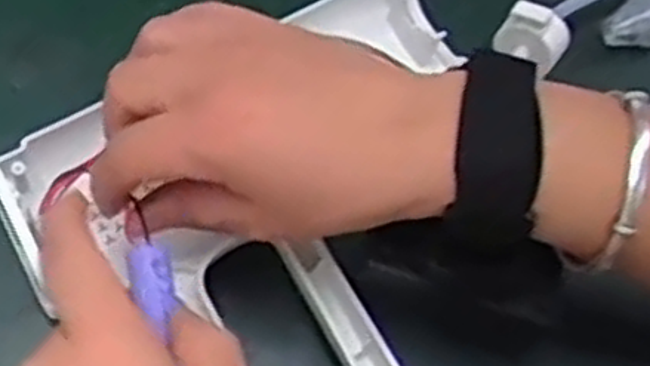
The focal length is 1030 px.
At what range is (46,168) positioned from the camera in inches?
15.85

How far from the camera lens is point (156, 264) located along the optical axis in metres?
0.326

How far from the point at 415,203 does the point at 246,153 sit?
59 millimetres

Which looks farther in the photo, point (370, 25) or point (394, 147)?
point (370, 25)

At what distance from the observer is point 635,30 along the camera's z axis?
478mm

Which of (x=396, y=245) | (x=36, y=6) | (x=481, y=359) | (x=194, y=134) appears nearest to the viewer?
(x=194, y=134)

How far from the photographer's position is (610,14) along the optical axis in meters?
0.474

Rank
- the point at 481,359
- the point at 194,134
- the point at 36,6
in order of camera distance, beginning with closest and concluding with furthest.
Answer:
the point at 194,134
the point at 481,359
the point at 36,6

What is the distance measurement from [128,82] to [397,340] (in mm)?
145

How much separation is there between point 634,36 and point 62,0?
0.862 ft

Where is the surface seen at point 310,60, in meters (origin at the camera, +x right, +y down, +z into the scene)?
(-0.005, -0.040, 0.336)

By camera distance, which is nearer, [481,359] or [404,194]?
[404,194]

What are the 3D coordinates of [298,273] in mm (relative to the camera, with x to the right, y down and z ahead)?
(-10, 34, 389)

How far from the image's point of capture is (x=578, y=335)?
41.2cm

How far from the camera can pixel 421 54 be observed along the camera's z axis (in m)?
0.460

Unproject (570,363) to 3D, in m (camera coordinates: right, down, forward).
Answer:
(0.096, 0.071, 0.411)

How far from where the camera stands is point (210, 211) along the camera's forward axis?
34.7cm

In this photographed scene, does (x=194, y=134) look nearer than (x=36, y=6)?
Yes

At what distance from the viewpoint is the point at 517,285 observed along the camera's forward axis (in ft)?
1.178

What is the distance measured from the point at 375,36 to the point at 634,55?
0.125 metres

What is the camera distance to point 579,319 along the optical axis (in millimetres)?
411

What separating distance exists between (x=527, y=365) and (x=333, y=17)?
0.557ft

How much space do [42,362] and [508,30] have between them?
0.808 feet
